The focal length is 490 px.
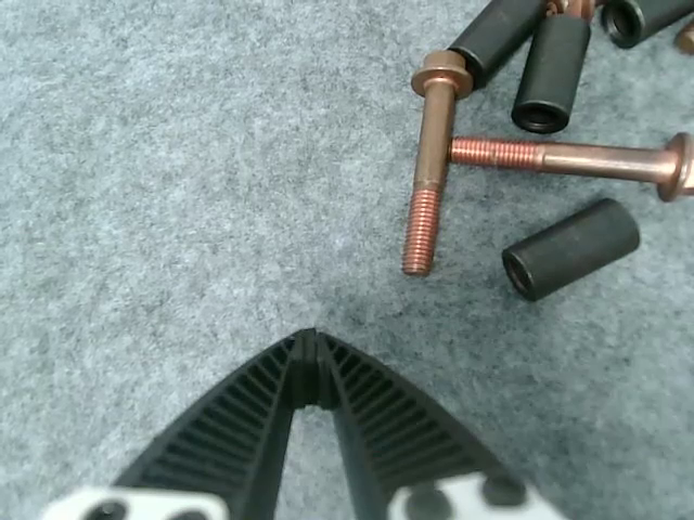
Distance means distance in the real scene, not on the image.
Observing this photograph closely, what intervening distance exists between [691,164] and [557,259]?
4.7 cm

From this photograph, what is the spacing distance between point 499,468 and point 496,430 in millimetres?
70

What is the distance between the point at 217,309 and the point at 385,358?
6.0 cm

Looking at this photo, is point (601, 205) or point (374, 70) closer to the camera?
point (601, 205)

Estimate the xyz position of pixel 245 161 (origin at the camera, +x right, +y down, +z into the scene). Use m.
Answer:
(-0.037, -0.036, 0.182)

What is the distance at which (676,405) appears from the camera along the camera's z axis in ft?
0.454

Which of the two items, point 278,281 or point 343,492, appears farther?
point 278,281

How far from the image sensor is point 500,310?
0.153 metres

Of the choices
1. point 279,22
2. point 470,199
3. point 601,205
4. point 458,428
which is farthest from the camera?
point 279,22

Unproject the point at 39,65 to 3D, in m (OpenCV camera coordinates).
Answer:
(-0.132, -0.084, 0.211)

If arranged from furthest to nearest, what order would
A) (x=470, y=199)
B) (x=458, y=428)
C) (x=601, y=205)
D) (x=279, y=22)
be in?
(x=279, y=22) → (x=470, y=199) → (x=601, y=205) → (x=458, y=428)

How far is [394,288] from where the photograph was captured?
0.160 m

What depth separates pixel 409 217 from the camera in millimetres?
160

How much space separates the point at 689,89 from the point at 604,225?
67mm

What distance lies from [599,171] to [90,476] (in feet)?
0.617

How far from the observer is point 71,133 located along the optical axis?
198 mm

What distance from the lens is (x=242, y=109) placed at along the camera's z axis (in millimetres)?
188

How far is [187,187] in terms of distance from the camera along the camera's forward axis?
18.3cm

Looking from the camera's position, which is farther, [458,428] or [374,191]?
[374,191]

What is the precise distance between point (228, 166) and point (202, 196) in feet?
0.049

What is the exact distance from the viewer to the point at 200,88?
0.194m

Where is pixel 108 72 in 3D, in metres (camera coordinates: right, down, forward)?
(-0.098, -0.078, 0.204)

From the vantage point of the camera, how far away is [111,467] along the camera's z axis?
159 mm
